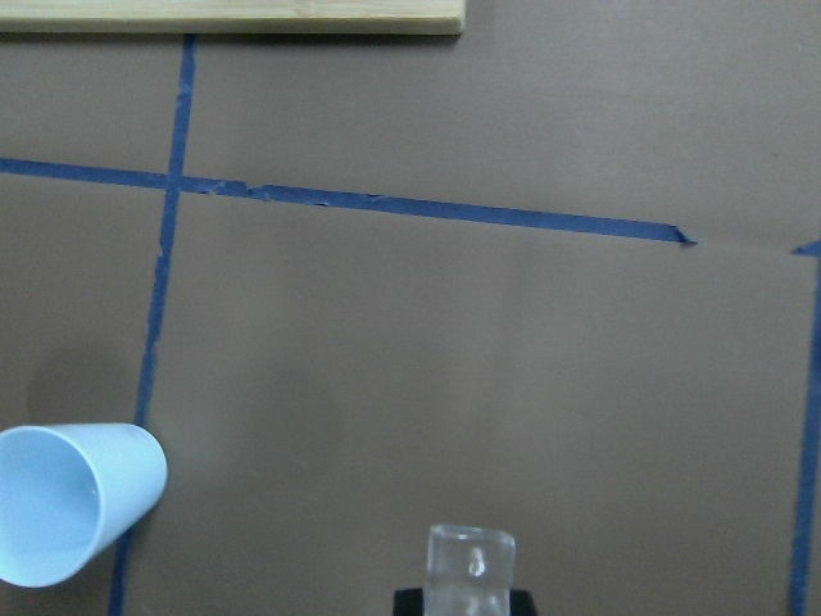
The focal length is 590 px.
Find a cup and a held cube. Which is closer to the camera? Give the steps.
Cup: pixel (66, 501), depth ≈ 35.0 cm
Held cube: pixel (471, 565), depth ≈ 16.0 cm
Compare the depths: 16.0 < 35.0
Closer: held cube
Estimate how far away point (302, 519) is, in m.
0.36
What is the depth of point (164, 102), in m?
0.38
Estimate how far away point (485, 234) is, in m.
0.35
